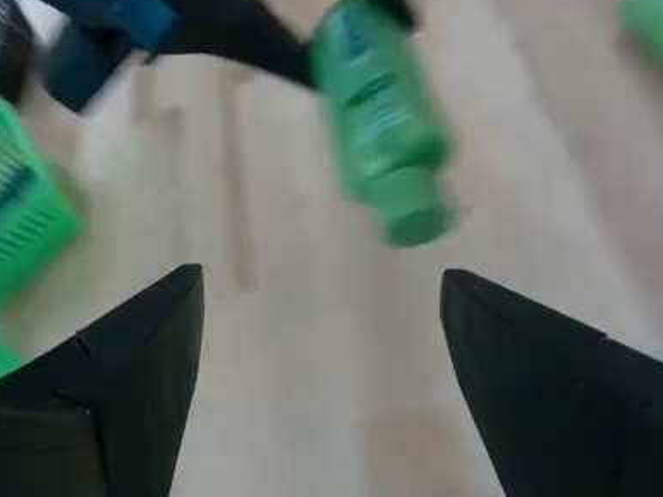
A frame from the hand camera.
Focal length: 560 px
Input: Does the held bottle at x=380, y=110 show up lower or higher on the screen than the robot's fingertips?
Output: higher
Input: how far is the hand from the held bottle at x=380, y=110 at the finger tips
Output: 3.1 in
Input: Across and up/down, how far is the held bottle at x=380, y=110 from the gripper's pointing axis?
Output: right 0.9 in, then up 0.8 in
